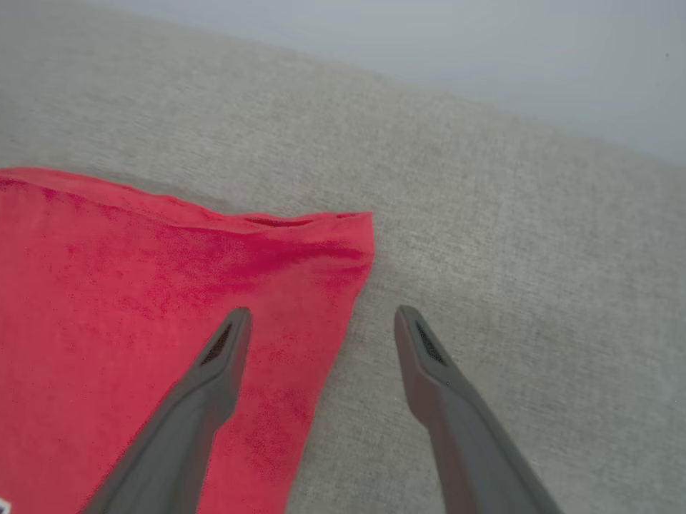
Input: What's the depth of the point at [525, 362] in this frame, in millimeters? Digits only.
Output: 150
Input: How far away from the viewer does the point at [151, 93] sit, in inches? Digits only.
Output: 7.4
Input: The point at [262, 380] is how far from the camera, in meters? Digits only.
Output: 0.138
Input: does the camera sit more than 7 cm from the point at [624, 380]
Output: Yes.
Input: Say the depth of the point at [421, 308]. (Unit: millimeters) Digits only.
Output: 154
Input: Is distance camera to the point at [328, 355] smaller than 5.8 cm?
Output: No.
